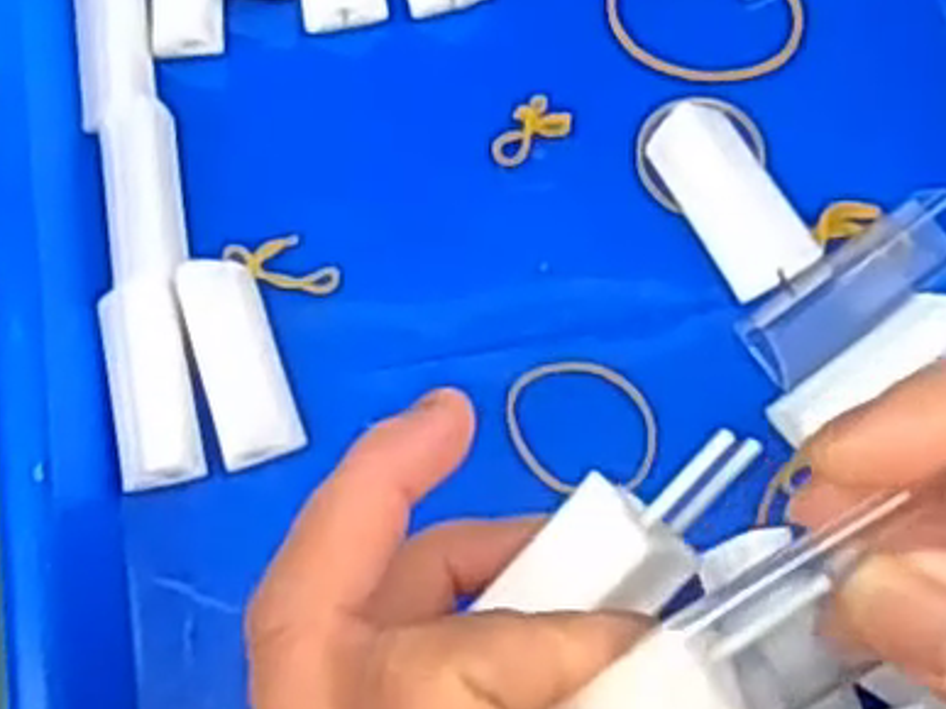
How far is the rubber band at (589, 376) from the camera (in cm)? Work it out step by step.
Edge pixels: (505, 428), (659, 428)
Real size ≈ 3.4 cm
Apparent size = 659 - 505 = 154 px
Focal length ≈ 1550 px
Distance from the camera = focal length * real size / apparent size = 1550 * 3.4 / 154 = 34.2 cm
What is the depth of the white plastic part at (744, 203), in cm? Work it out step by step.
Edge pixels: (668, 108), (787, 285)
Real size ≈ 5.0 cm
Apparent size = sqrt((787 - 668)^2 + (285 - 108)^2) = 213 px
Distance from the camera = focal length * real size / apparent size = 1550 * 5.0 / 213 = 36.4 cm
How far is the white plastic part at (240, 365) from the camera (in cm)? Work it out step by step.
Edge pixels: (205, 258), (264, 464)
Real size ≈ 4.8 cm
Apparent size = sqrt((264 - 205)^2 + (464 - 258)^2) = 214 px
Distance from the camera = focal length * real size / apparent size = 1550 * 4.8 / 214 = 34.8 cm
